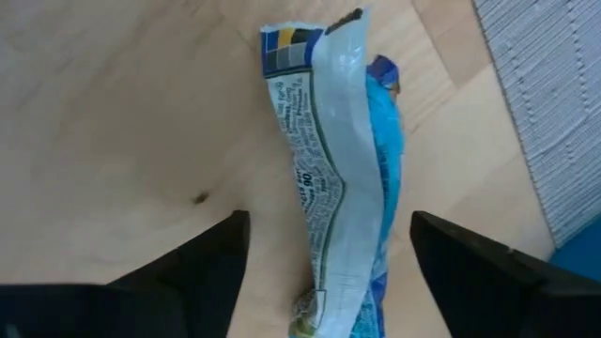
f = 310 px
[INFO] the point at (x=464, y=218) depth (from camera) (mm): 149
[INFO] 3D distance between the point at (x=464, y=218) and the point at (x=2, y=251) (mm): 186
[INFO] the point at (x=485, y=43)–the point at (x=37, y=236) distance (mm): 172
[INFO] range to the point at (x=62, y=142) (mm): 92
